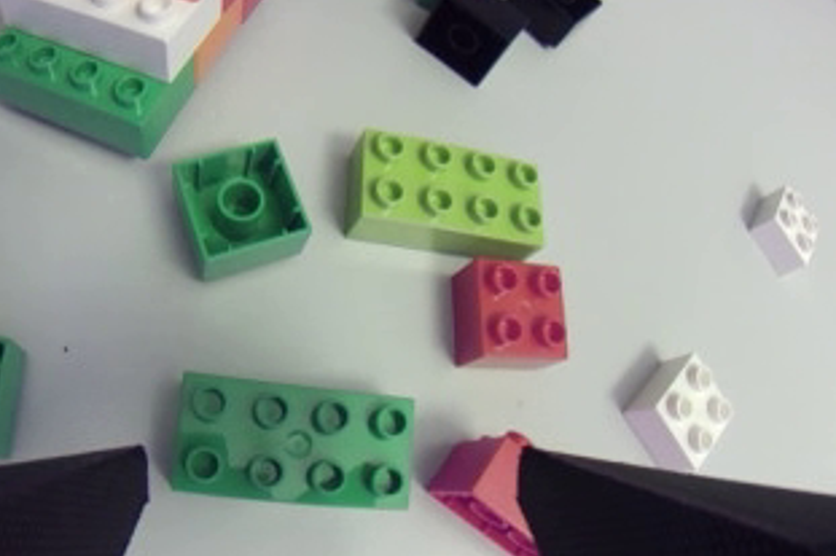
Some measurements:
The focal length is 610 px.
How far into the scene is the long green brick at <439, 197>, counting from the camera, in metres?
~0.186 metres
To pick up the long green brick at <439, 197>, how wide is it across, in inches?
~1.4 inches
